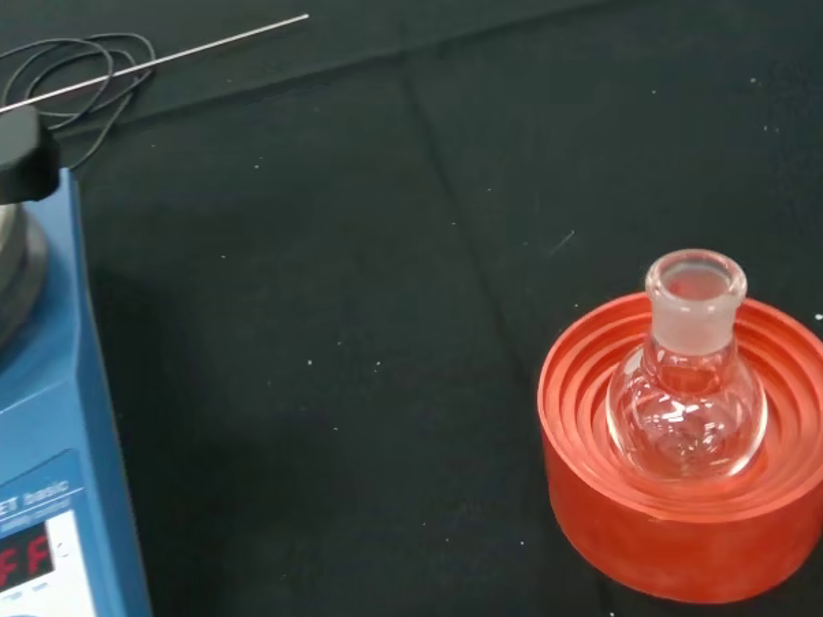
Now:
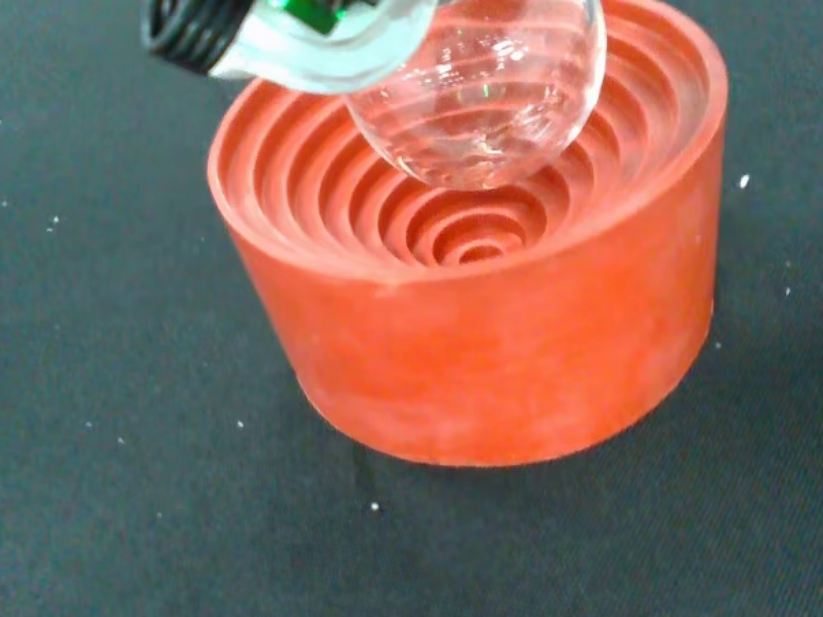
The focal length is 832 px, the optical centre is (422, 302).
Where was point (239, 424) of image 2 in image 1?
[522, 543]
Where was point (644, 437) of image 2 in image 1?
[777, 597]
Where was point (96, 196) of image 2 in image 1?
[404, 349]
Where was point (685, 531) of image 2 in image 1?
out of view
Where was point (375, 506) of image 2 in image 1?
[612, 615]
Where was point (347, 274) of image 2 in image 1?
[634, 507]
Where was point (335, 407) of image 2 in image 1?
[591, 550]
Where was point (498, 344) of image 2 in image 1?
[708, 551]
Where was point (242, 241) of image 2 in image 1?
[566, 468]
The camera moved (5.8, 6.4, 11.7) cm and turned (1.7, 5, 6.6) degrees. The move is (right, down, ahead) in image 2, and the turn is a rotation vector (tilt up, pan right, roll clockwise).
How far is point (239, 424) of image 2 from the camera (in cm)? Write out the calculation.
Same point in image 1: (522, 543)
Lens distortion: small
Corrected for the turn = (522, 543) rotated by (-1.7, -5, -6.6) degrees = (478, 559)
Disparity in x = 478 − 239 = 239 px
Pixels from centre = 478 − 422 = 56 px
Depth = (focal length × move right − pixels from centre × move ahead) / disparity = (832 × 5.8 − 56 × 11.7) / 239 = (4825.6 − 655.2) / 239 = 4170.4 / 239 = 17.4 cm
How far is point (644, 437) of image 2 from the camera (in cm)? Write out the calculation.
Same point in image 1: (777, 597)
Lens distortion: small
Corrected for the turn = (777, 597) rotated by (-1.7, -5, -6.6) degrees = (729, 577)
Disparity in y = 577 − 437 = 140 px
Pixels from centre = 577 − 302 = 275 px
Depth = (focal length × move down − pixels from centre × move ahead) / disparity = (832 × 6.4 − 275 × 11.7) / 140 = (5324.8 − 3217.5) / 140 = 2107.3 / 140 = 15.1 cm
